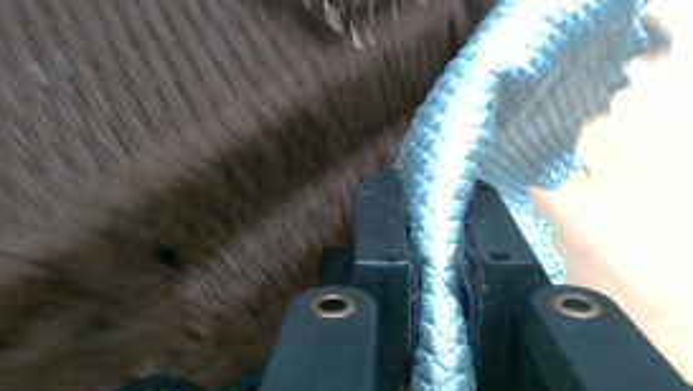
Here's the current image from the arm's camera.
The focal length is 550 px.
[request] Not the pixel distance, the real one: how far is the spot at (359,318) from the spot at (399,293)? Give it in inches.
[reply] Estimated: 0.5 inches.
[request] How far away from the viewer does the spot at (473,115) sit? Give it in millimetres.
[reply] Somewhere near 97 millimetres.
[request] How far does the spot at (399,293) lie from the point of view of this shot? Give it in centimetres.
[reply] 8.0 centimetres.
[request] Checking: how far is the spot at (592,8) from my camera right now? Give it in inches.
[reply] Roughly 4.2 inches.
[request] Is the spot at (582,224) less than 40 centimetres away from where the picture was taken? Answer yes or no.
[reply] Yes.
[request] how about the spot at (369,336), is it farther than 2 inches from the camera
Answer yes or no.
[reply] Yes.
